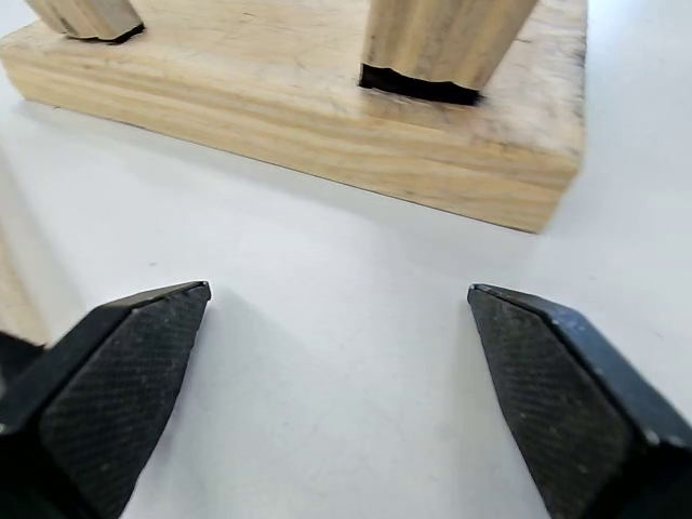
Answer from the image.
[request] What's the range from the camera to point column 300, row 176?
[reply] 132 mm
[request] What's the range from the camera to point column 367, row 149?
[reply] 113 mm
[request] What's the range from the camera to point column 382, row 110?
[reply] 105 mm
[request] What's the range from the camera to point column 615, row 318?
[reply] 97 mm
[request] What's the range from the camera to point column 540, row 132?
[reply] 96 mm
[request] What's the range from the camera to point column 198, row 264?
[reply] 111 mm
